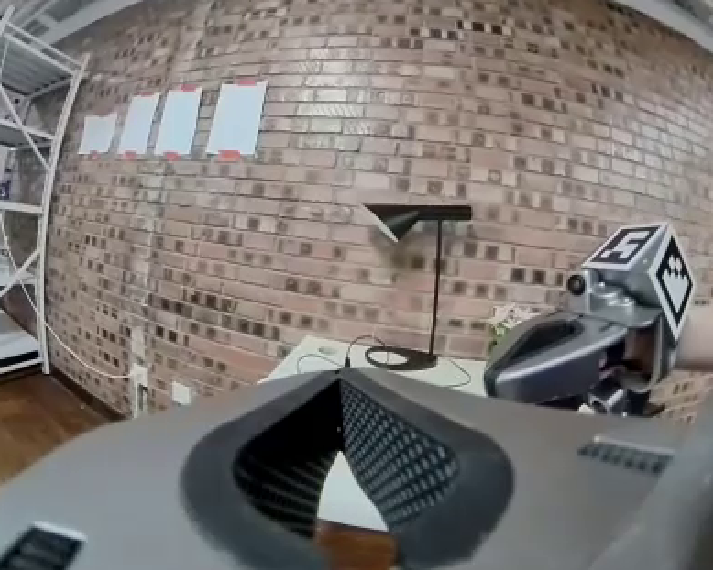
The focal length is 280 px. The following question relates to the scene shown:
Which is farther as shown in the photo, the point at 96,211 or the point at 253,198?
the point at 96,211

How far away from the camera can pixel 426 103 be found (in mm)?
785

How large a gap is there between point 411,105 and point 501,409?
962 mm

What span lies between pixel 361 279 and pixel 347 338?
0.197m

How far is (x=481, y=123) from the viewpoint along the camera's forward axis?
0.779 m

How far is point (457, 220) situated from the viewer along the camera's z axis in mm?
756

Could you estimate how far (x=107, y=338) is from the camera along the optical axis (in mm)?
1024

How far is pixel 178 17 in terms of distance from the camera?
0.803 metres

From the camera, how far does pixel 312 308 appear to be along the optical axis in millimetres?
904

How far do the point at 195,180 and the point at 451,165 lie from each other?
926mm

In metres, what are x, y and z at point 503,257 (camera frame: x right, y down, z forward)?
(0.463, -0.075, 0.829)

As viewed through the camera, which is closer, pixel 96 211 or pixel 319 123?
pixel 319 123

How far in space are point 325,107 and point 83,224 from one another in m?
1.307

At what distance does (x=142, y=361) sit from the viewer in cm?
101.0

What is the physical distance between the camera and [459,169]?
806 millimetres

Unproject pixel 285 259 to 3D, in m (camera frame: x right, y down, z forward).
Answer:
(-0.235, -0.082, 0.893)

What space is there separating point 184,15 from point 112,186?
93.2 centimetres

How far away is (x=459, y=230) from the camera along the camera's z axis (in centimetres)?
83.1

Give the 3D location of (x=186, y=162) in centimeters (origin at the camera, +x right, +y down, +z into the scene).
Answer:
(-66.5, -46.3, 88.7)

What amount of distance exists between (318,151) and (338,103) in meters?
0.187
